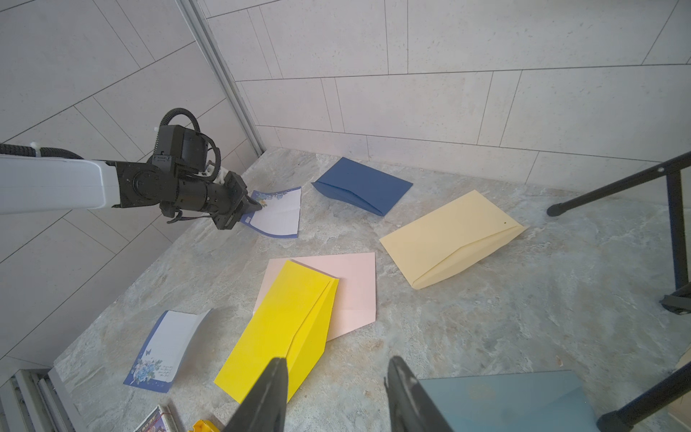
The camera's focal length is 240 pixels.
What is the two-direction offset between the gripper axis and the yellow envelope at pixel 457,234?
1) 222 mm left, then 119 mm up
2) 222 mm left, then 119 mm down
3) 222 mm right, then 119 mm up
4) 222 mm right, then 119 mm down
4)
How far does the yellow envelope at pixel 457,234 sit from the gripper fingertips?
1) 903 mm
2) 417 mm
2)
